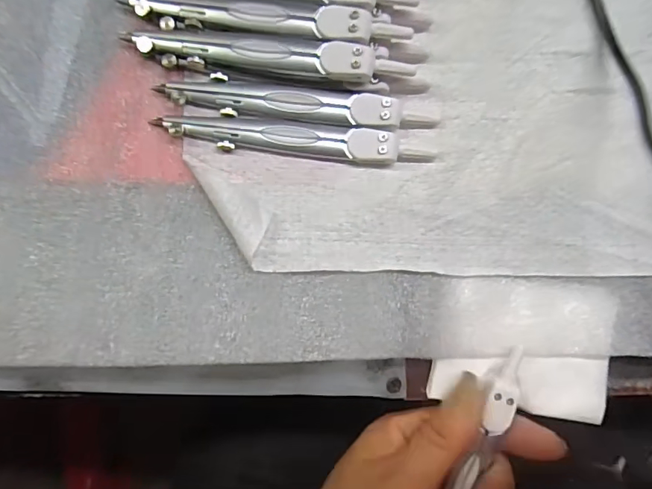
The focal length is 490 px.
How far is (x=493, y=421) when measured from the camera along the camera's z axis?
0.230 meters

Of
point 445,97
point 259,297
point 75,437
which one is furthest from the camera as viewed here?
point 75,437

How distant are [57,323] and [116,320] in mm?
26

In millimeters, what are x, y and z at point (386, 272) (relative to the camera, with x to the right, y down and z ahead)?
(28, 13, 225)

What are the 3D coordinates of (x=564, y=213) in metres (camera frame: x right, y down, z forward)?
(0.116, -0.015, 0.241)

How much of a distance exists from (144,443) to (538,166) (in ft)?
2.685

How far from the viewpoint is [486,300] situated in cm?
23.9

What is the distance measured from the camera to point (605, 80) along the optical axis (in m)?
0.241

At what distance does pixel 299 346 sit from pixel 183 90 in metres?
0.128

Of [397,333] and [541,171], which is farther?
[541,171]

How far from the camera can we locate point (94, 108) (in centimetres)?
22.8

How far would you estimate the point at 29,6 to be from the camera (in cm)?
22.6

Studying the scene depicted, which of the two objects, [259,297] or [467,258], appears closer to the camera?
[259,297]

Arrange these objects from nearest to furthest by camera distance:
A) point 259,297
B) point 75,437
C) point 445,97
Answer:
1. point 259,297
2. point 445,97
3. point 75,437

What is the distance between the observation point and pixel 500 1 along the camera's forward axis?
235mm

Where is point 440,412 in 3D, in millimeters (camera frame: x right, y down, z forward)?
(53, 78, 230)

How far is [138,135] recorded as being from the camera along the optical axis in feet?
0.750

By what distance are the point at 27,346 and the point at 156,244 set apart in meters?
0.066

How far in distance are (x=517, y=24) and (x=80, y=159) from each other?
21.4 cm

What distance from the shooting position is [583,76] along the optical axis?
0.240 meters

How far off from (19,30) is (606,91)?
0.278m

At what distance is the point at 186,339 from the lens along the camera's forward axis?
204 mm

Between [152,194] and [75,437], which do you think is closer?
[152,194]
